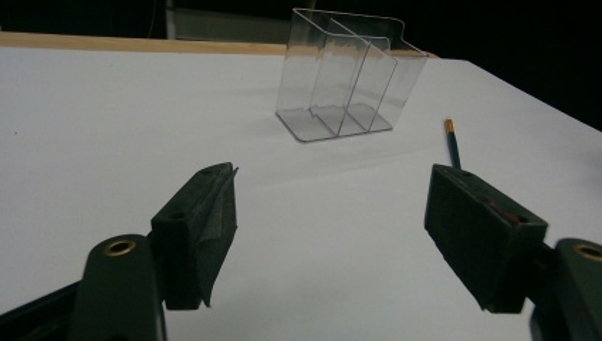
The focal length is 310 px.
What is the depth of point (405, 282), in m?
0.193
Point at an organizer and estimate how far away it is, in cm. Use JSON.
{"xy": [354, 66], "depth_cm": 25.7}
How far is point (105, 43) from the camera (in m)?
0.410
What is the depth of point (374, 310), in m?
0.173
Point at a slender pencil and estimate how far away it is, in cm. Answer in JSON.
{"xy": [452, 144], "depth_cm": 34.6}
